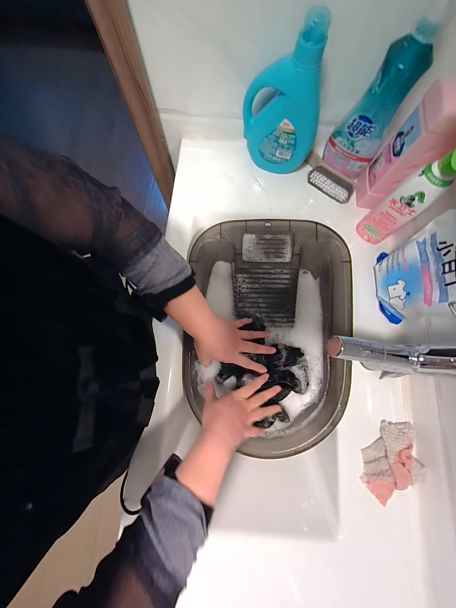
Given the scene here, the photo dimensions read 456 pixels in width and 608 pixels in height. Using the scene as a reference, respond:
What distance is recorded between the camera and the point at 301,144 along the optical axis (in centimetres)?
44.2

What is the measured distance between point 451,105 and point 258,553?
927mm

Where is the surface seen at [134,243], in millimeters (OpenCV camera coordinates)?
(-118, -77, 267)

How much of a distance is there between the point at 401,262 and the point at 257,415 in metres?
0.392

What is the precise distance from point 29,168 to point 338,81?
783 millimetres

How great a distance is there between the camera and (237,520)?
1.253ft

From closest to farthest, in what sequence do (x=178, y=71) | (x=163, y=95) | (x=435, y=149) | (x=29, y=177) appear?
(x=29, y=177) < (x=435, y=149) < (x=178, y=71) < (x=163, y=95)

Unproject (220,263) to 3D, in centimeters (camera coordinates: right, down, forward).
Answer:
(-1.9, -9.9, 52.3)

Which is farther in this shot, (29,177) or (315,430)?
(315,430)

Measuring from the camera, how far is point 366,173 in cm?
46.6

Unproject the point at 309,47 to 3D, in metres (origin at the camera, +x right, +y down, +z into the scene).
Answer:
(0.120, -0.378, 0.312)

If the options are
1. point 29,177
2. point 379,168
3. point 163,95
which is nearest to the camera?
point 29,177

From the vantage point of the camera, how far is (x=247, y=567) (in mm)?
473

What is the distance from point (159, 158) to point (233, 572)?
0.995 m

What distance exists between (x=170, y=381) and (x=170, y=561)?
22.6 centimetres

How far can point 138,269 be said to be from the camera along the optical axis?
28.3cm

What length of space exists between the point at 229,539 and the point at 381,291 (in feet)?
2.257

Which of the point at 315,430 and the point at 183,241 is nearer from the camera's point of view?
the point at 315,430

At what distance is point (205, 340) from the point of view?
0.347 metres

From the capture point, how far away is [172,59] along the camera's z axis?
450 mm

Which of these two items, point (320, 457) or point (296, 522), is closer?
point (296, 522)

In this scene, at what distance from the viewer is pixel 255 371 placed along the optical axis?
16.66 inches

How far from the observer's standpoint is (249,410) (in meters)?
0.392
